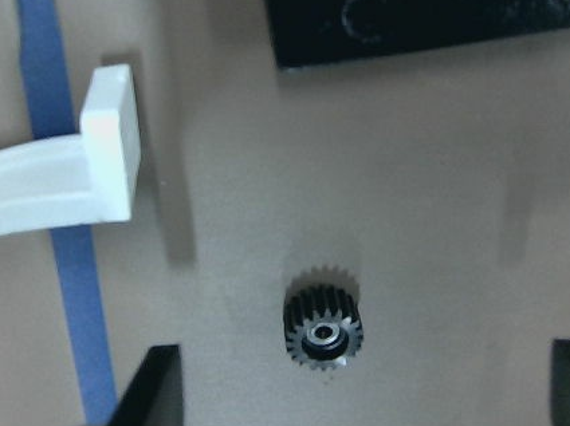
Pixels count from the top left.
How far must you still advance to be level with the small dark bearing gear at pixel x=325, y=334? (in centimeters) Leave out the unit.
1.0

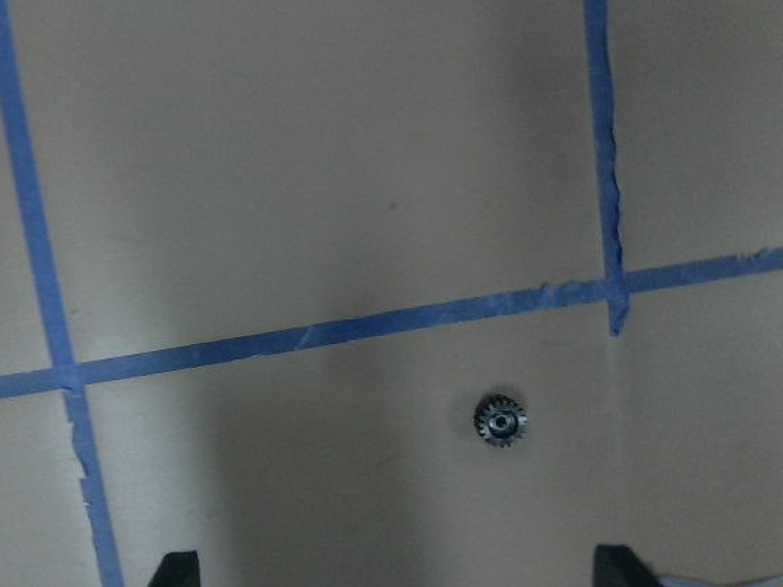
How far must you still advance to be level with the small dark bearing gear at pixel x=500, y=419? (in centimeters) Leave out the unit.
12.8

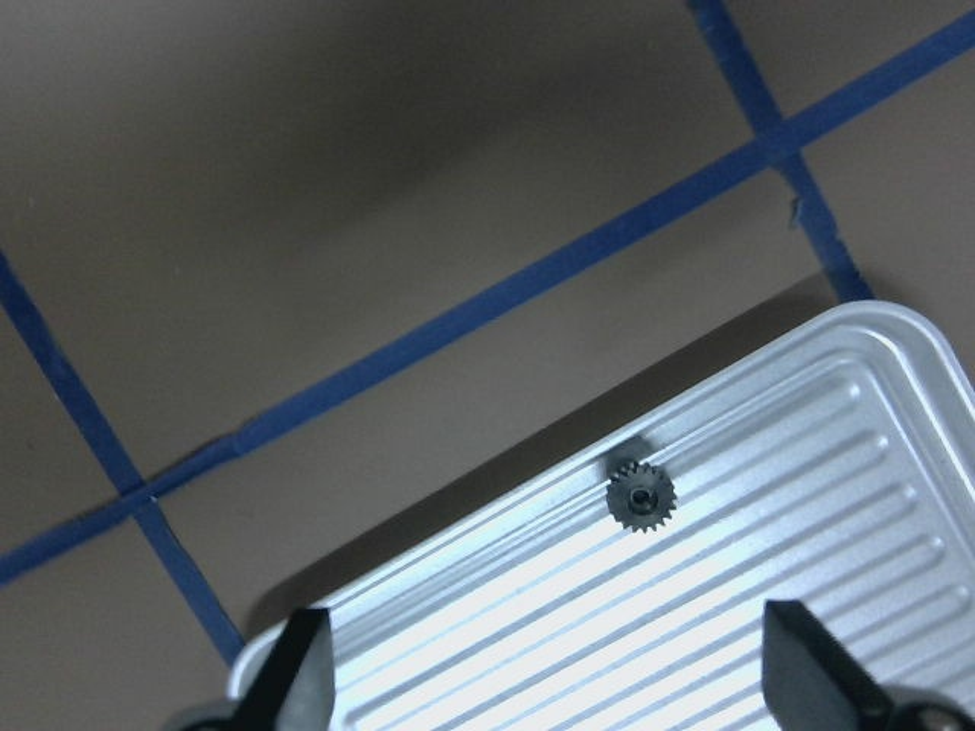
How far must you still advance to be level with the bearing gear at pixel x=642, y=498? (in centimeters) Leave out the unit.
6.1

